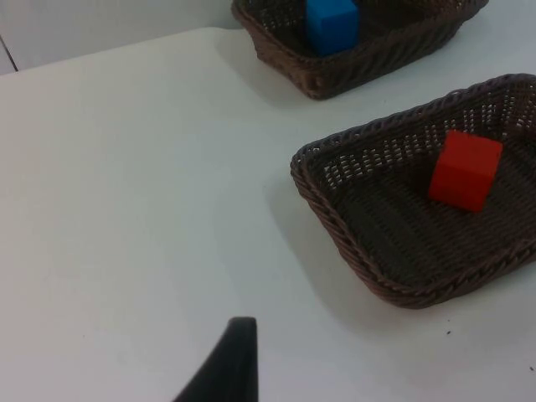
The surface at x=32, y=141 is 0.00 metres above the tabletop.
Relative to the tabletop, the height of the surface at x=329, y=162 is 0.05 metres.
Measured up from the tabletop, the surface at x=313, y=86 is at 0.03 metres.
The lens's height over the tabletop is 0.40 metres.
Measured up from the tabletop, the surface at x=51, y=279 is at 0.00 metres.
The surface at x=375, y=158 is 0.03 metres above the tabletop.
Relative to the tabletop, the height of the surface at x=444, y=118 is 0.05 metres.
